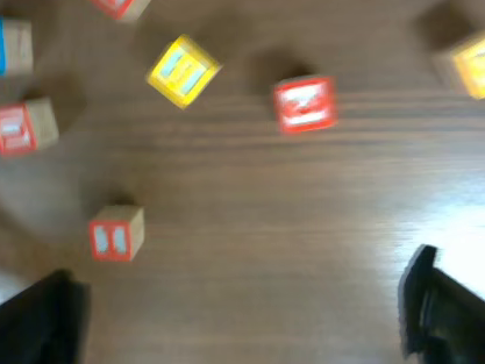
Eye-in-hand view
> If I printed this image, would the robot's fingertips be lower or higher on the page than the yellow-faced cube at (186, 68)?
lower
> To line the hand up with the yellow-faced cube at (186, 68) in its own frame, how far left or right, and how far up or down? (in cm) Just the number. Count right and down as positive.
(-2.4, -2.3)
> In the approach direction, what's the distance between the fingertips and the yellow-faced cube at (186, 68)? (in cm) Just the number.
16.0
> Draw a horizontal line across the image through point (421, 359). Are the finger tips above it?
yes
